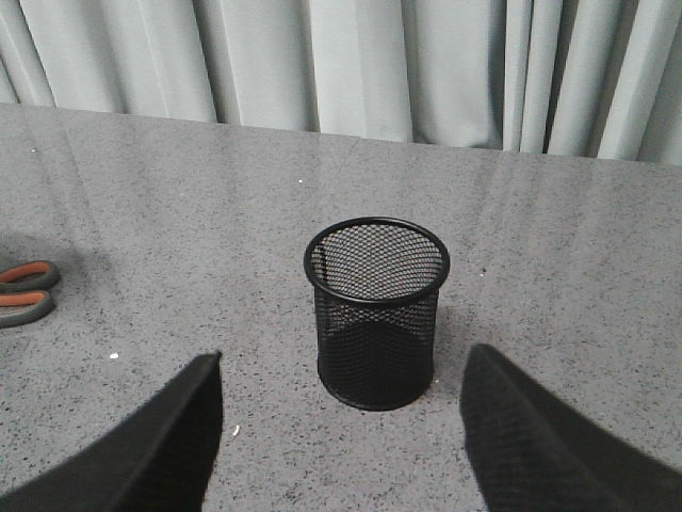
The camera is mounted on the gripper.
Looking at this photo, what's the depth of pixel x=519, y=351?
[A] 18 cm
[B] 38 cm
[B]
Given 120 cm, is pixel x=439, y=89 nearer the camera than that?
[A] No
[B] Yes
[B]
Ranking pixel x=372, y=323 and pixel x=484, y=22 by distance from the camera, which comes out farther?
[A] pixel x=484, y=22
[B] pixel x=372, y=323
[A]
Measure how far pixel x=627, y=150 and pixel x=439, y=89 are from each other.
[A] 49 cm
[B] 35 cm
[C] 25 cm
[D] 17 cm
[C]
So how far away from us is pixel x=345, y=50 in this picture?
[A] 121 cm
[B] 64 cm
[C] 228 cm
[B]
